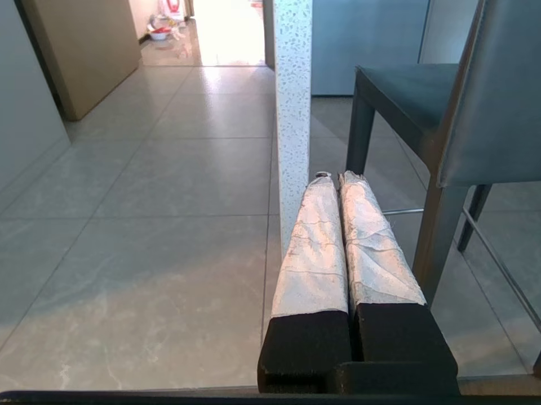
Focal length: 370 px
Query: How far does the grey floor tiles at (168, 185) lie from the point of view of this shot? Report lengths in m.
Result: 1.447
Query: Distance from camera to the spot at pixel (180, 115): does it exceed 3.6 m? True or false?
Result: false
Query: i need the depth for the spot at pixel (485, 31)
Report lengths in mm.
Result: 351
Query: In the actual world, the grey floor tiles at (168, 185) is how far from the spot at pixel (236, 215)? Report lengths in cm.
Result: 33.8
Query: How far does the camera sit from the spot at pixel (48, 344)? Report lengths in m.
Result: 0.902
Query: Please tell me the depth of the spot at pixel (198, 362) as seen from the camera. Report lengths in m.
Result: 0.842
